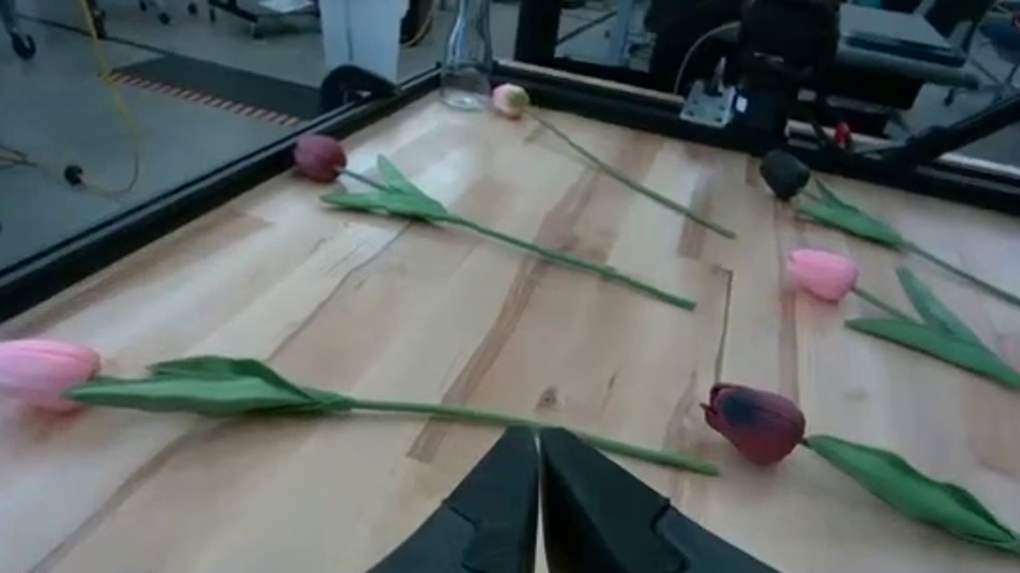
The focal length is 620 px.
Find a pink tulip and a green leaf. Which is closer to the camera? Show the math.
Pink tulip: at (31, 368), depth ~ 25.9 cm
Green leaf: at (920, 337), depth ~ 39.4 cm
Comparison: 25.9 < 39.4
Answer: pink tulip
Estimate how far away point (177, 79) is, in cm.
317.3
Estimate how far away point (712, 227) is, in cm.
50.3
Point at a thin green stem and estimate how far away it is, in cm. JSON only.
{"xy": [391, 406], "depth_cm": 29.7}
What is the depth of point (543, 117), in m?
0.686
